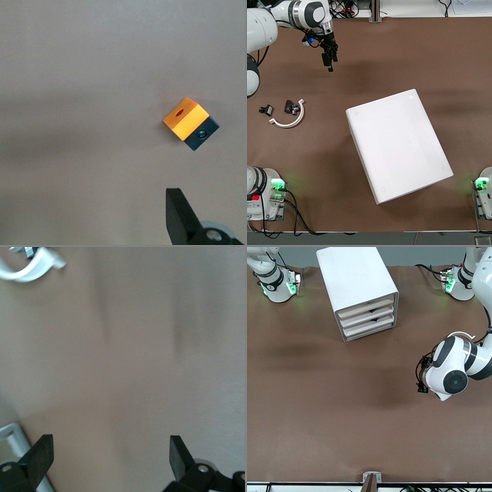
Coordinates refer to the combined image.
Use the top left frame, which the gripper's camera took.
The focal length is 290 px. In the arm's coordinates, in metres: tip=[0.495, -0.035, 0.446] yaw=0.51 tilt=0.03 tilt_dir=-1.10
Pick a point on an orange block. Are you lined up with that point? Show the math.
Orange block: at (189, 123)
Going straight down, the gripper lands at: (93, 86)
Gap right in the image ≈ 0.183 m
Gap up in the image ≈ -0.064 m
Image right, in the arm's axes = (cos(yaw), sin(yaw)) = (cos(0.51), sin(0.51)) = (0.873, 0.488)
Image up, in the arm's axes = (-sin(yaw), cos(yaw)) = (-0.488, 0.873)
Move = gap right × image right + gap up × image up = 0.183 × (0.873, 0.488) + (-0.064) × (-0.488, 0.873) = (0.191, 0.033) m
Goal = tip + move = (0.495, -0.035) + (0.191, 0.033) = (0.686, -0.002) m
Distance to move = √(0.191² + 0.033²) = 0.194 m
Lined up (within 0.02 m)? 0.194 ≥ 0.02, so no
